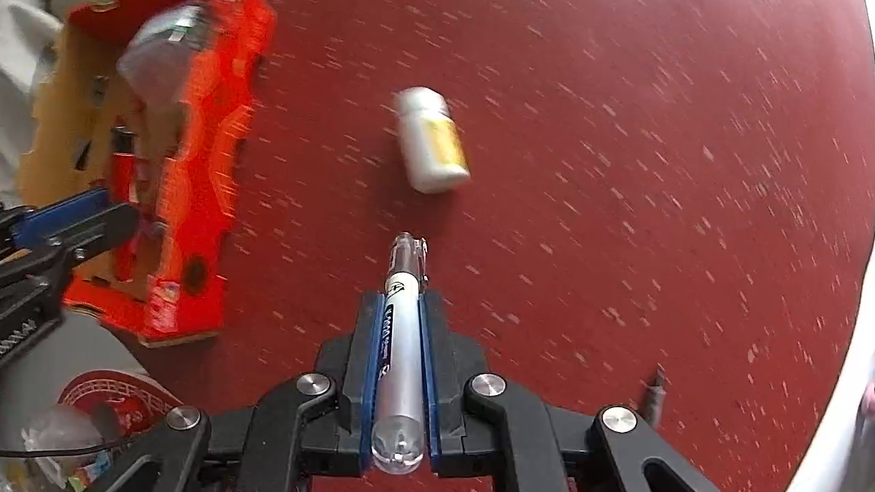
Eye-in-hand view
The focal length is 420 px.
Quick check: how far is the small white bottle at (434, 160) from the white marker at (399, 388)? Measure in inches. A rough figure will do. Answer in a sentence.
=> The straight-line distance between the small white bottle at (434, 160) and the white marker at (399, 388) is 7 in.
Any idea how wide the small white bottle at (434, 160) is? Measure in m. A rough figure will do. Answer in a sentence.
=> To grasp the small white bottle at (434, 160), the gripper must open about 0.04 m.
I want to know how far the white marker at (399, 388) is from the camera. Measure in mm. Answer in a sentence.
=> The depth of the white marker at (399, 388) is 80 mm.
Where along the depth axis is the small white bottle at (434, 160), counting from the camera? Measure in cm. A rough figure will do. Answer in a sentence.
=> The small white bottle at (434, 160) sits 26 cm from the camera.
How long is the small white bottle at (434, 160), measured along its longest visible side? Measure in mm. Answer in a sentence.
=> The true length of the small white bottle at (434, 160), not its pixel size, is 71 mm.
